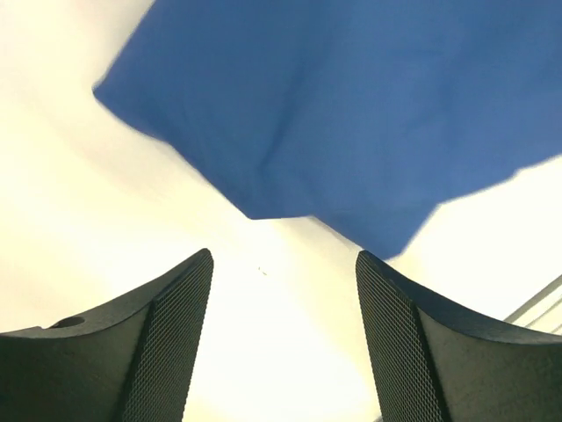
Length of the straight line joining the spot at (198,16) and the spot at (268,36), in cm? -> About 4.0 cm, straight-line.
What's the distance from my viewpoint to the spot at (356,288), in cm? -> Estimated at 33.5 cm.
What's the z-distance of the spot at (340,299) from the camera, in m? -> 0.337 m.
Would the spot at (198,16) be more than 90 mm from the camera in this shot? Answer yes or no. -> Yes
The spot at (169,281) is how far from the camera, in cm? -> Somewhere near 10.8 cm.
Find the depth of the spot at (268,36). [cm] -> The depth is 19.2 cm.
